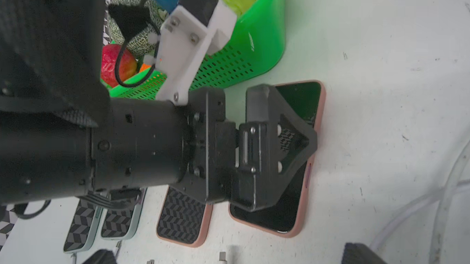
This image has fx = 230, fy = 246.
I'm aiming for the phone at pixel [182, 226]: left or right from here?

Going by the photo, left.

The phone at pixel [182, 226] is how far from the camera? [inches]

It's about 9.7 inches away.

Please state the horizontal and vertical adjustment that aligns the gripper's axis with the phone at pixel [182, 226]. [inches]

Move the gripper 1.1 inches to the left and 4.6 inches down.

